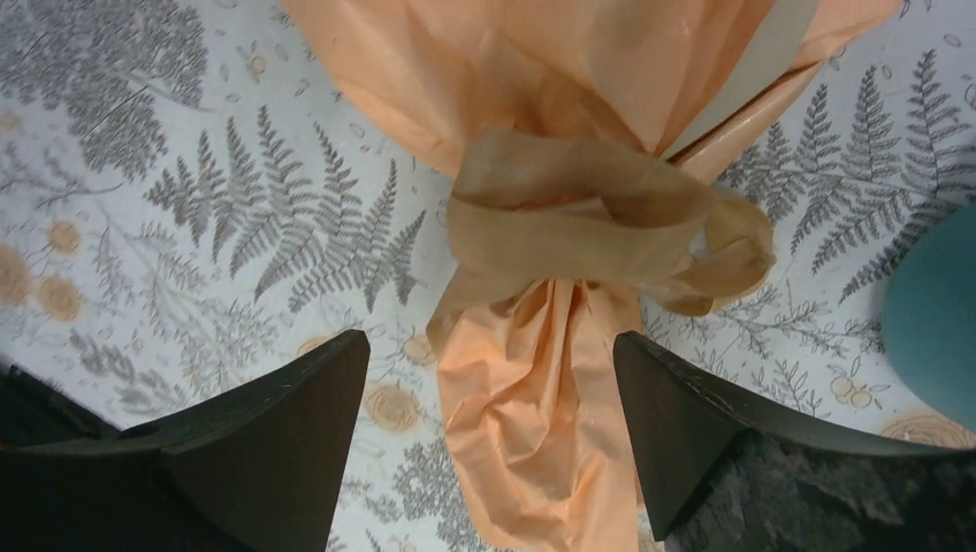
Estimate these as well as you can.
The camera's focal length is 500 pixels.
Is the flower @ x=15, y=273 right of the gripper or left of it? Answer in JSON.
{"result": "left"}
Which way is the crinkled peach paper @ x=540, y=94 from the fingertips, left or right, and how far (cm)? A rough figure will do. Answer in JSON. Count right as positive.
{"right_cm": 2}
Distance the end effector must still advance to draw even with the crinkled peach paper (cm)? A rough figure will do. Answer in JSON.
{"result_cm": 8}
